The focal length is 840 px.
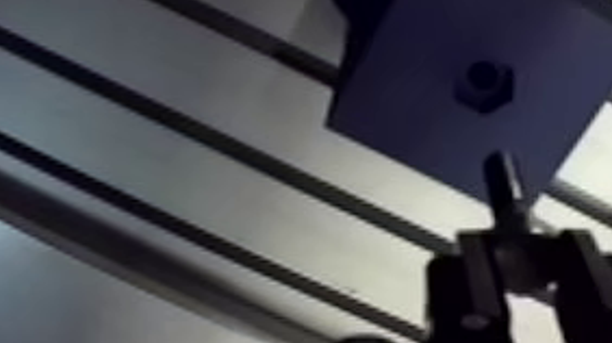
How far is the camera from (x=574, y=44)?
24.2 cm

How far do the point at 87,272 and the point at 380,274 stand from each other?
13.7cm

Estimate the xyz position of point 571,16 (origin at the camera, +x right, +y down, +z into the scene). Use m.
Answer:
(0.079, -0.047, 0.238)

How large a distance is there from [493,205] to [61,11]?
21.9cm

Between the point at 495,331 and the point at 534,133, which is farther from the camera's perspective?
the point at 534,133

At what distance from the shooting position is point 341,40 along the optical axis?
1.067 ft

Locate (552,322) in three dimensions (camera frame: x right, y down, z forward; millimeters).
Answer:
(118, 73, 384)

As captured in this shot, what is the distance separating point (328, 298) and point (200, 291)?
61 mm

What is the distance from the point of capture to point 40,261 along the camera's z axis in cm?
38.3

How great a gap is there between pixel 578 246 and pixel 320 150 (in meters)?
0.197

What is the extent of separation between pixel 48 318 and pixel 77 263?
42 millimetres

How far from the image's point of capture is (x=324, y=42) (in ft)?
1.073

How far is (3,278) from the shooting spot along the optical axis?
1.288ft

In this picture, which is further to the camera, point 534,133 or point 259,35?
point 259,35

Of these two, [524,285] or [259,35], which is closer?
[524,285]

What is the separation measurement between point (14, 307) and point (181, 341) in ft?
0.293

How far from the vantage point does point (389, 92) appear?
0.843 ft

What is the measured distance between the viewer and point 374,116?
0.262 m

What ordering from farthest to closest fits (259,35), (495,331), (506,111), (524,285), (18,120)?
(18,120) → (259,35) → (506,111) → (524,285) → (495,331)

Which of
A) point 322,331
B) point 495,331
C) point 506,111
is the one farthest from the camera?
point 322,331

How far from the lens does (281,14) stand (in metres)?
0.323

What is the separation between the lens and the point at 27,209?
0.382 metres

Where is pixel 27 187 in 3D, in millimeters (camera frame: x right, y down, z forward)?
(-133, 7, 382)
